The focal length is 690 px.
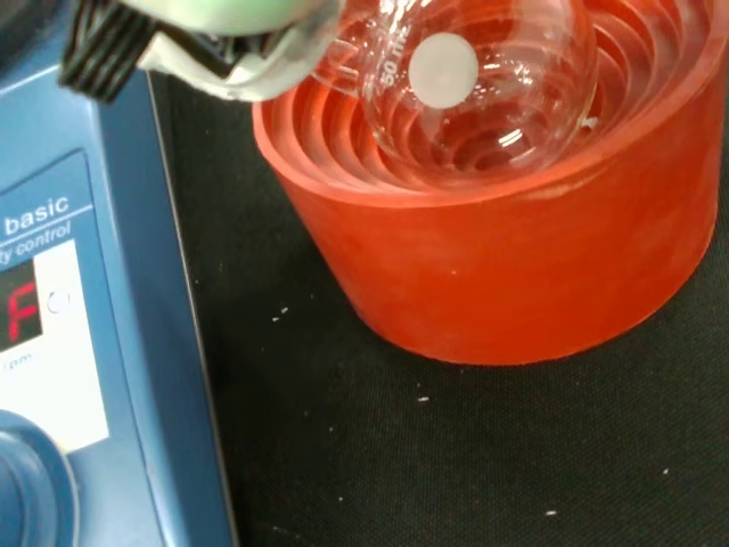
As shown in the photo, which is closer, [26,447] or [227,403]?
[26,447]

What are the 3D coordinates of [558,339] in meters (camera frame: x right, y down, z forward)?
(0.038, 0.013, 0.137)

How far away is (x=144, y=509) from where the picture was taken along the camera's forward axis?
110 millimetres

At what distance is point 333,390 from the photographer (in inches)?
6.11

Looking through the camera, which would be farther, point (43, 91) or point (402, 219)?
point (43, 91)

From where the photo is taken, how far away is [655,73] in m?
0.128

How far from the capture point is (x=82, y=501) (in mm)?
112

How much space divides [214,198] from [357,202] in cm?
10.6

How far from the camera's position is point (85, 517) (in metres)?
0.111

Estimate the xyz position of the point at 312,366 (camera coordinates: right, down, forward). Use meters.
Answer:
(-0.013, 0.021, 0.161)

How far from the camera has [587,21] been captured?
0.134m

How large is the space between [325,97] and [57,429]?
8.5 cm

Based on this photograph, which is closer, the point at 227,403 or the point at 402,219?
the point at 402,219

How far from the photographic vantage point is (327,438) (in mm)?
148

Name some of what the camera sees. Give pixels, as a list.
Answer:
- red ribbed ring stand (513, 262)
- round-bottom flask (478, 80)

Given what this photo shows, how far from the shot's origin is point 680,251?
13.5cm

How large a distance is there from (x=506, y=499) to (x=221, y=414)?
0.068 m

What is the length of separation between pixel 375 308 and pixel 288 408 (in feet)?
0.103
